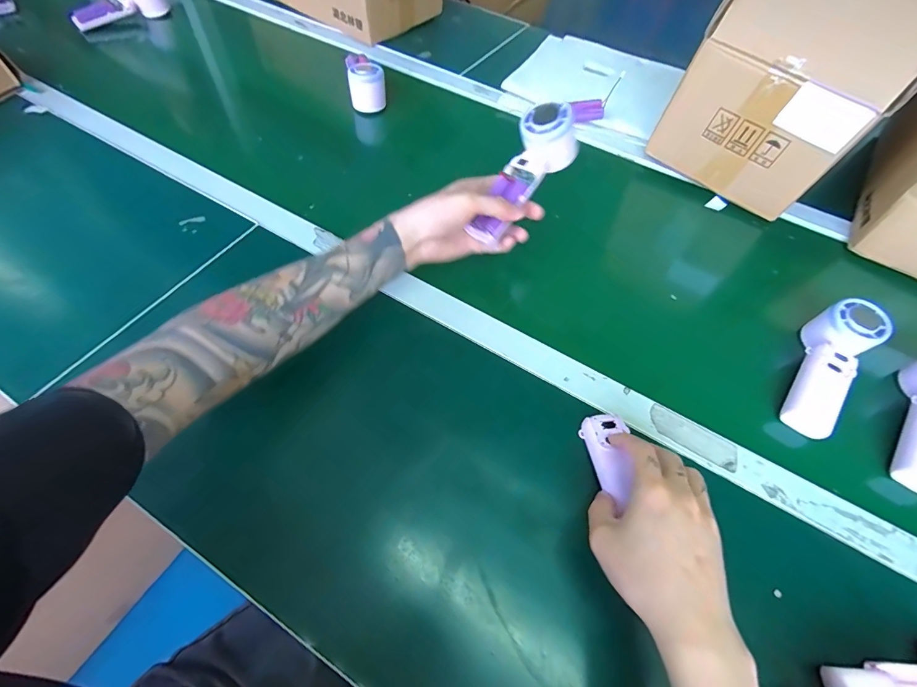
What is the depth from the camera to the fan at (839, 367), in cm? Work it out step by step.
Opposite edges: (867, 300), (790, 428)
Actual size across the line of sight ≈ 15.8 cm
Size in pixels = sqrt((867 - 790)^2 + (428 - 300)^2) = 149 px
Focal length ≈ 410 px
Depth = focal length * actual size / size in pixels = 410 * 15.8 / 149 = 43.5 cm
